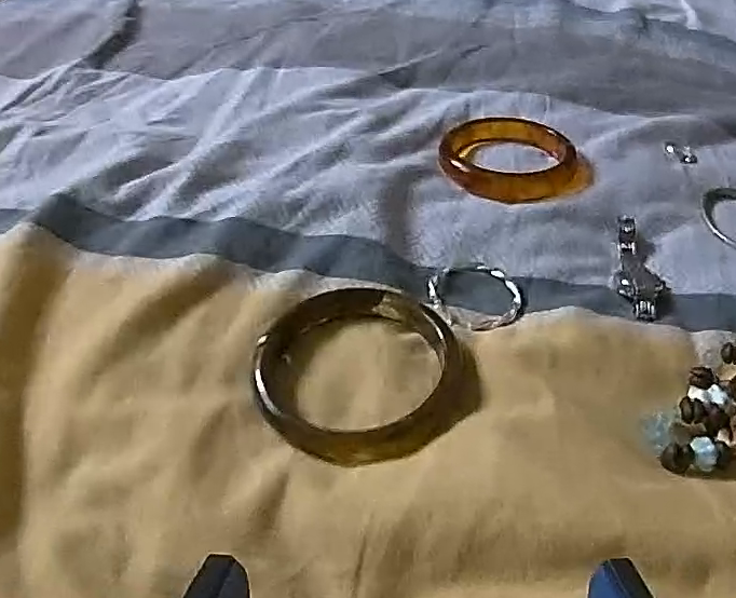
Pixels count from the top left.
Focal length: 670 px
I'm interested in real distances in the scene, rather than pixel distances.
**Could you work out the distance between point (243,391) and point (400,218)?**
Around 0.120 m.

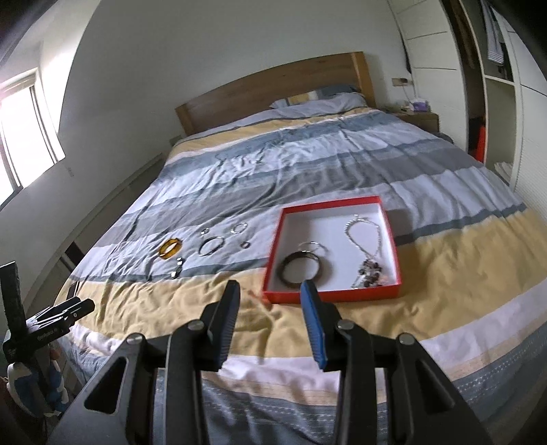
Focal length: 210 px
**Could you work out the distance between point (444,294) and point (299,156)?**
Around 0.694 m.

